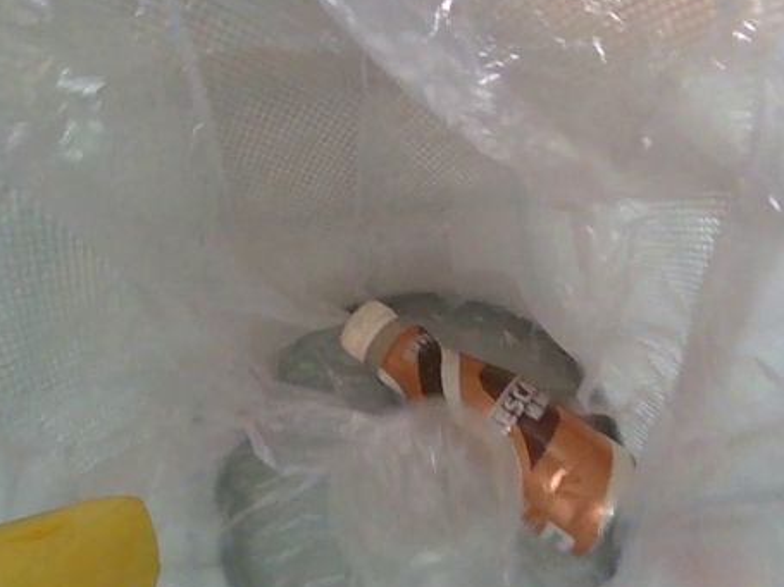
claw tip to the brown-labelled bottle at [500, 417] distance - 23 centimeters
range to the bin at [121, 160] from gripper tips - 16 centimeters
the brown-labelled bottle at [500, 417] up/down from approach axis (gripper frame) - down: 13 centimeters
